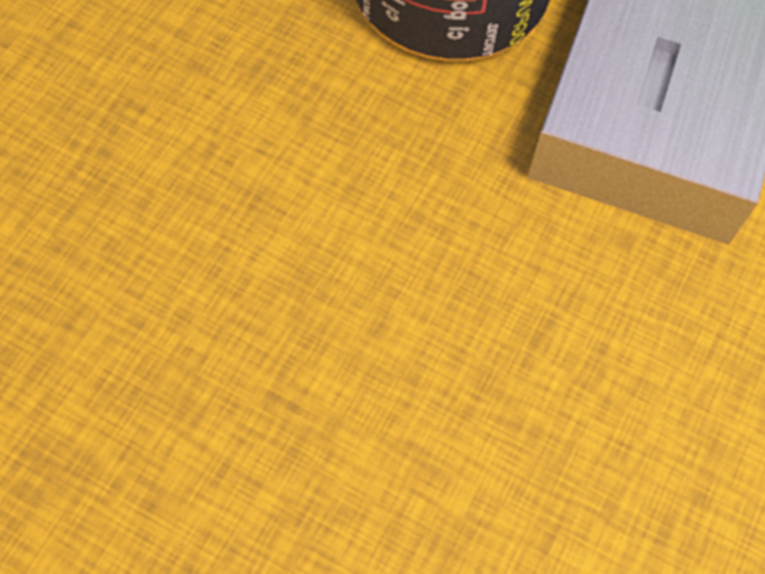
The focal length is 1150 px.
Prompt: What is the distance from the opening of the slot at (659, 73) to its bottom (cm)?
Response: 0.6 cm

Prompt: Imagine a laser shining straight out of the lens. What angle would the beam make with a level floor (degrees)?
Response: 66 deg

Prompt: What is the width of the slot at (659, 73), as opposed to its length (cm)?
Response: 0.7 cm

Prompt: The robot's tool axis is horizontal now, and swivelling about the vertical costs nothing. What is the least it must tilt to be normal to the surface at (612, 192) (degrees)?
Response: 0 deg

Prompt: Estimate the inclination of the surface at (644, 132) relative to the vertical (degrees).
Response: 90 deg

